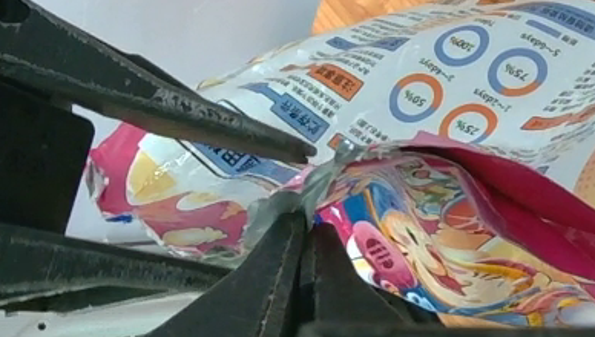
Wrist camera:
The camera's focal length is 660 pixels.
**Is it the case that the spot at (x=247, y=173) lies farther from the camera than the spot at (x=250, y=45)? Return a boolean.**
false

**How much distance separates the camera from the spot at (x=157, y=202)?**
25.5 cm

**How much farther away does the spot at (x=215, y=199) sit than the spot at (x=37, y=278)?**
9.0 cm

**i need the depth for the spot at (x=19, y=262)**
14.9 cm

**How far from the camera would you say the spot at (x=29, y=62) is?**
15.0 cm

